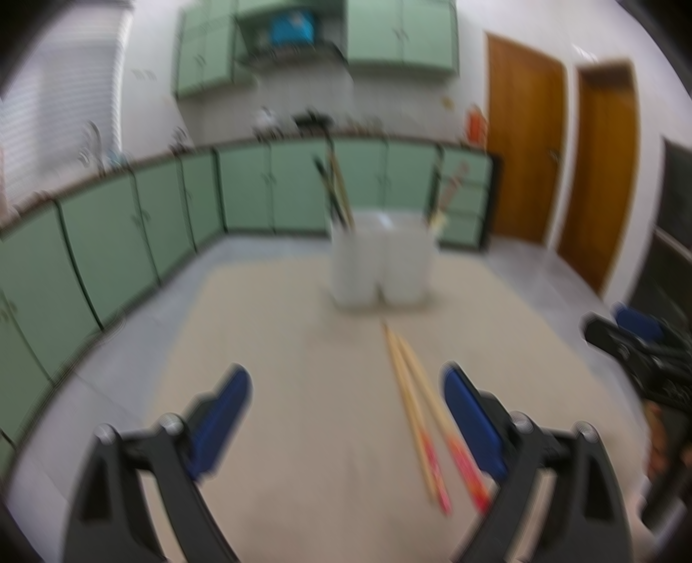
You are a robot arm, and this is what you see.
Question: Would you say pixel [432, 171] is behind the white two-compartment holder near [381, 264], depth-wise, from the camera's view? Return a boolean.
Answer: true

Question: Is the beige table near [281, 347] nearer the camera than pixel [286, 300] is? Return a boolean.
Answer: true

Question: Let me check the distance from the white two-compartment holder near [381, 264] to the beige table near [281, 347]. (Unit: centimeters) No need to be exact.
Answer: about 17 cm

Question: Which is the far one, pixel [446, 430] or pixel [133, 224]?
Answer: pixel [133, 224]

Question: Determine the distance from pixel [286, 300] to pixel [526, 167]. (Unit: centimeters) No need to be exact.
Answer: about 248 cm

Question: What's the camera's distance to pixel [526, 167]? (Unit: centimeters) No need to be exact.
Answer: about 178 cm

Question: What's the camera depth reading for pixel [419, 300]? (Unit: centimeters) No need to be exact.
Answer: about 39 cm

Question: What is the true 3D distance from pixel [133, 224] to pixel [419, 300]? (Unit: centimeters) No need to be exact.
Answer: about 145 cm

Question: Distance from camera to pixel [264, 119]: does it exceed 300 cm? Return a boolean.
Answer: false

